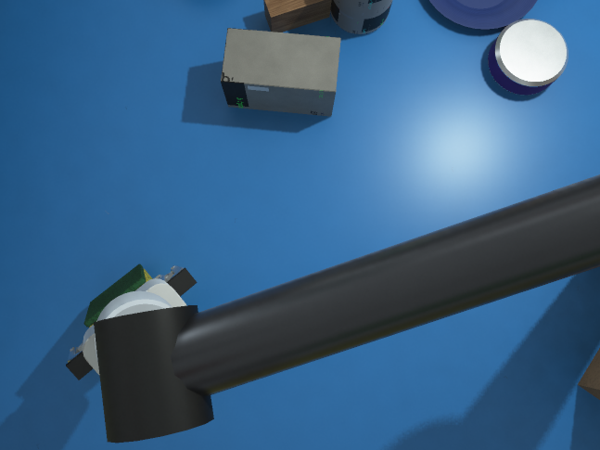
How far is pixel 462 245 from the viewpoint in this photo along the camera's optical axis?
32.6 cm

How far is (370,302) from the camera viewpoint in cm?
32.6

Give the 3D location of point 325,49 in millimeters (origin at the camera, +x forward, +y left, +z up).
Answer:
(643, -28, 191)

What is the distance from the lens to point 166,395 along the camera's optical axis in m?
0.328

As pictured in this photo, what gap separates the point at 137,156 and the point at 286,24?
0.789 feet

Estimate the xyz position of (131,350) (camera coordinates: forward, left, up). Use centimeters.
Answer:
(33.0, 9.4, -7.0)

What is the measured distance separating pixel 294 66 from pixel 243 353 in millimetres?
394

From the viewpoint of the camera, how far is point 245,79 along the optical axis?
25.06 inches

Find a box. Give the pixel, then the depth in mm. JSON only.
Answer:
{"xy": [280, 71], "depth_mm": 638}

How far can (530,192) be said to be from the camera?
27.59 inches

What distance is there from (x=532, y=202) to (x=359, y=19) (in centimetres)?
42.8

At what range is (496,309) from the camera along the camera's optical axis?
0.679 metres

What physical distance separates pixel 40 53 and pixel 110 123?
0.430 ft

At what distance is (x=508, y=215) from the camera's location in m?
0.331

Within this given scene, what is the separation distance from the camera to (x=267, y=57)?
2.102 feet
